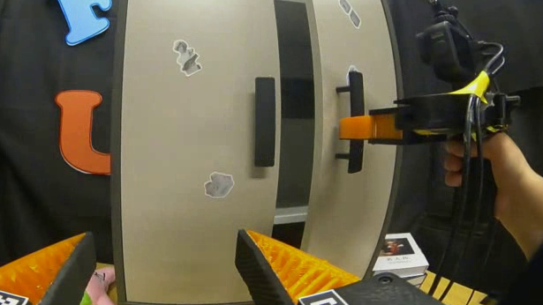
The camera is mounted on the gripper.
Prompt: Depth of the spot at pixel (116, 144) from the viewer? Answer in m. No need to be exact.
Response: 0.36

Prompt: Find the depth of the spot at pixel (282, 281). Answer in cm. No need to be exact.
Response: 11

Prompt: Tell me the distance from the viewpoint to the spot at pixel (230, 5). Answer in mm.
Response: 388

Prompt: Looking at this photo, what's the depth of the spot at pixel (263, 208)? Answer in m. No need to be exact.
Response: 0.45

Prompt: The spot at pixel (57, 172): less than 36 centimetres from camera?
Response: No.

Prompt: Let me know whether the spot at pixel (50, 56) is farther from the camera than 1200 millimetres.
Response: No.

